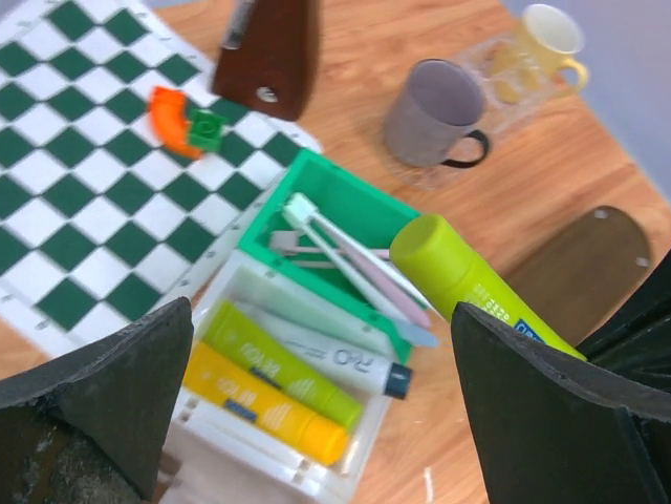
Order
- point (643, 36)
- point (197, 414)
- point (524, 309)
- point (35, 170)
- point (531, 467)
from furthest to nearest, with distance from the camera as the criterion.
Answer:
point (643, 36) > point (35, 170) > point (197, 414) > point (524, 309) > point (531, 467)

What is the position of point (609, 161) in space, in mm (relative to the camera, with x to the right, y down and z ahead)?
(396, -131, 660)

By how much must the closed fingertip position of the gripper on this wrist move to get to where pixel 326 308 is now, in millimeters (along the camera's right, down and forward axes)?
(-3, 26, 212)

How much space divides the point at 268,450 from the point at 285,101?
0.353 meters

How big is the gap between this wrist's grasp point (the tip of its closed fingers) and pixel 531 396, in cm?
7.2

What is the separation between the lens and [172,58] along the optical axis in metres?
0.504

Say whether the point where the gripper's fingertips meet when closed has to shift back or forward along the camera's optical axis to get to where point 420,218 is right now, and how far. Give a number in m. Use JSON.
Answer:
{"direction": "forward", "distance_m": 0.043}

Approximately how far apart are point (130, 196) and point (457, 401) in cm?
37.5

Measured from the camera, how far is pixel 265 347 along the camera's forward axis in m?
0.366

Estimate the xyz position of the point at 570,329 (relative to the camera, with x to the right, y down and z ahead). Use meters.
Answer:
(0.253, 0.083, 0.490)

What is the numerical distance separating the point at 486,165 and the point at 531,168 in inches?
2.72

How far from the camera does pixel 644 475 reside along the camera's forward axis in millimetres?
62

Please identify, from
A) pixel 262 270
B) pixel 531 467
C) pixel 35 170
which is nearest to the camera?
pixel 531 467

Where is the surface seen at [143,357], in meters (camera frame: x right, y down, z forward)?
(-0.045, 0.025, 0.105)

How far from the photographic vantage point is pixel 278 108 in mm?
502

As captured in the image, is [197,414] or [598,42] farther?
[598,42]

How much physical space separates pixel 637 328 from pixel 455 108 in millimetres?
335

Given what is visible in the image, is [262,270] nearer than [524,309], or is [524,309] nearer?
[524,309]

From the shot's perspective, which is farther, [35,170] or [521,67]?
[521,67]

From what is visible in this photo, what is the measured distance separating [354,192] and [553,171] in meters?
0.341

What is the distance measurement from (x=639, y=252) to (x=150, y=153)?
1.912 ft

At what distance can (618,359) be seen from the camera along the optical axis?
0.687 ft

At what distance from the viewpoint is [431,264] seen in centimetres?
18.1

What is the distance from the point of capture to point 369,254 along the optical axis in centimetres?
42.2

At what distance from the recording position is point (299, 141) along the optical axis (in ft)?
1.681

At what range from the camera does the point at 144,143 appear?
0.454m

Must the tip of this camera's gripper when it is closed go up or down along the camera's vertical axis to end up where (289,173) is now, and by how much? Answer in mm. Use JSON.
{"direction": "up", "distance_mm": 88}
